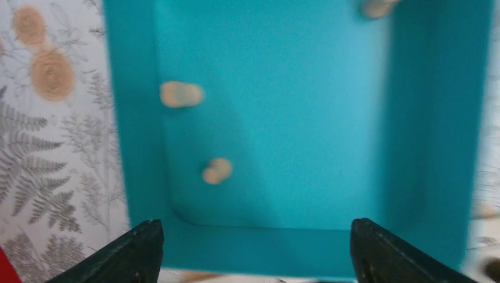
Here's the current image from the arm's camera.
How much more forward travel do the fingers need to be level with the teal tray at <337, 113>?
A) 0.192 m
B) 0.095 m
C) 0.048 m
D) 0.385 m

B) 0.095 m

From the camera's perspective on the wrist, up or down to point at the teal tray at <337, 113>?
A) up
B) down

A) up

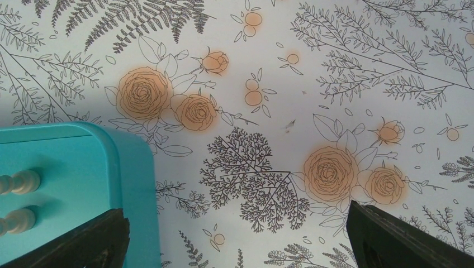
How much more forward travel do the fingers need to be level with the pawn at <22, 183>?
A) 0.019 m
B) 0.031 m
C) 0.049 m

C) 0.049 m

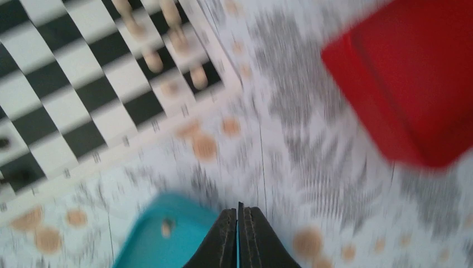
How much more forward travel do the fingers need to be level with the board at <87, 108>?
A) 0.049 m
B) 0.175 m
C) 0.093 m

B) 0.175 m

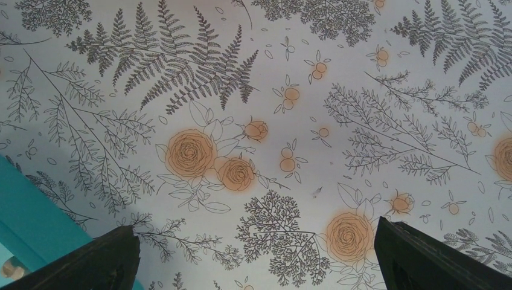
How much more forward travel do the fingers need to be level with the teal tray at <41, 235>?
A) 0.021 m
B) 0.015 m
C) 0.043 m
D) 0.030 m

C) 0.043 m

